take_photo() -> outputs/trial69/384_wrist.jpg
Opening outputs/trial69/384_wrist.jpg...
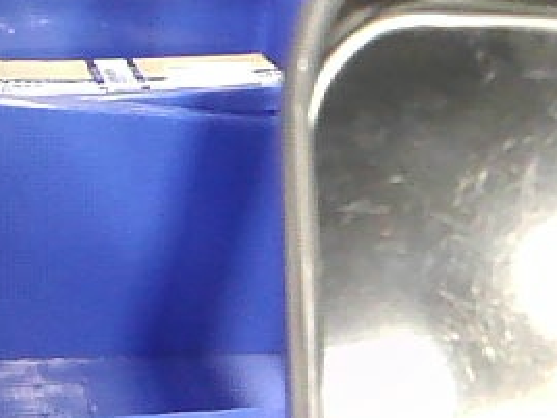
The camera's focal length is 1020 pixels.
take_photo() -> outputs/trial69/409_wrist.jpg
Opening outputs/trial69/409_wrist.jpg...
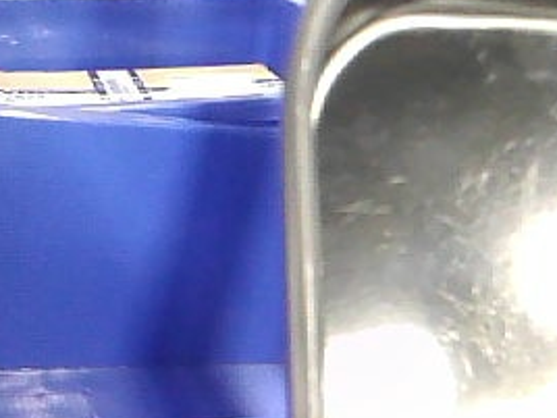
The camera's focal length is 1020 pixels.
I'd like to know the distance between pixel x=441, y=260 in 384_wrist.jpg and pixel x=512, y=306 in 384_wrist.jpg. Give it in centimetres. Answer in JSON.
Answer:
{"estimate_cm": 1.5}
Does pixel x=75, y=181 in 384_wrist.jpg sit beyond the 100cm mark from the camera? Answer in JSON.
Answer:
{"estimate": false}
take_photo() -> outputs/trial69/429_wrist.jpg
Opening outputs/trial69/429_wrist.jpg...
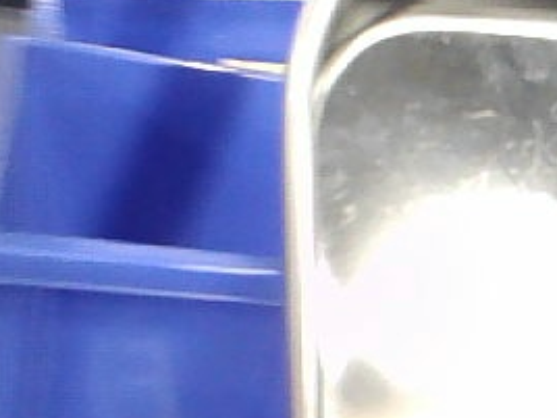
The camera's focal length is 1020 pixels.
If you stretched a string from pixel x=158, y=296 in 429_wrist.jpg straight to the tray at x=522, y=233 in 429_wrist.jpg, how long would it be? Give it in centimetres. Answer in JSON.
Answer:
{"estimate_cm": 24.6}
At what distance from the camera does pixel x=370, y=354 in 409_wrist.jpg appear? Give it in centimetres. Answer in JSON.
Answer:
{"estimate_cm": 17.6}
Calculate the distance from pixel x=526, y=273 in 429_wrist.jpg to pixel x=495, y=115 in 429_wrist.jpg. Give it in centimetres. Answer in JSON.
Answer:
{"estimate_cm": 3.0}
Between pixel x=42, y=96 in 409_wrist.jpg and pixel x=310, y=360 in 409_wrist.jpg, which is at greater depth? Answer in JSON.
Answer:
{"estimate": "pixel x=42, y=96 in 409_wrist.jpg"}
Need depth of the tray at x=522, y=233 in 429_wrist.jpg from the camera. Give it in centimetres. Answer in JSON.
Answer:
{"estimate_cm": 19.1}
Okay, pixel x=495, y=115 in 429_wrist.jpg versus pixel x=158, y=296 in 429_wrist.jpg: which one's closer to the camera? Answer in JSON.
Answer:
{"estimate": "pixel x=495, y=115 in 429_wrist.jpg"}
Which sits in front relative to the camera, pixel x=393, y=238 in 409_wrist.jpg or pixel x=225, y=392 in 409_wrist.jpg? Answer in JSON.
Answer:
{"estimate": "pixel x=393, y=238 in 409_wrist.jpg"}
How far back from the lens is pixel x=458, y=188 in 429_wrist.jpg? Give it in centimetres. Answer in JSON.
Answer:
{"estimate_cm": 18.7}
